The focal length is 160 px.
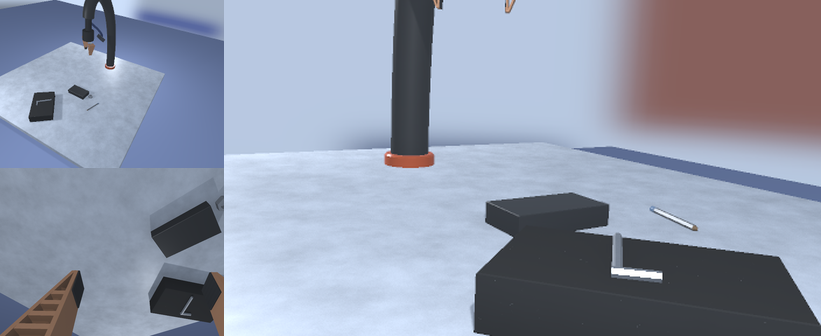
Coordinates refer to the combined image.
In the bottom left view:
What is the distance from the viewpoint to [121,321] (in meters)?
0.615

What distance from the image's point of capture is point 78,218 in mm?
364

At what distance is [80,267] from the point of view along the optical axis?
45.8 cm

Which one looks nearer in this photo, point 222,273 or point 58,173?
point 58,173

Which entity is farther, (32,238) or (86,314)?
(86,314)

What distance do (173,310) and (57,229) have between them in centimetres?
38.9

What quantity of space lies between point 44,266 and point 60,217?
0.170 metres

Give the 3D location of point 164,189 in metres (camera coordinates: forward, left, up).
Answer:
(0.306, -0.100, 0.119)

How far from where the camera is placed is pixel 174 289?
16.44 inches

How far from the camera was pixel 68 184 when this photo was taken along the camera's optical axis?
323mm

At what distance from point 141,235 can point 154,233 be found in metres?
0.036

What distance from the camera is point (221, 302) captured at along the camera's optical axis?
0.086m

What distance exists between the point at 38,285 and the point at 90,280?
0.165 metres

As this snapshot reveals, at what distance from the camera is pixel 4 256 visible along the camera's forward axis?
1.514 feet

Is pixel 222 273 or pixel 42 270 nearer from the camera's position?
pixel 222 273

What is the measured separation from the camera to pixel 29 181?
12.90 inches

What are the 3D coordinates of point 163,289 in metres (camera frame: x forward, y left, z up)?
(0.427, -0.138, -0.101)
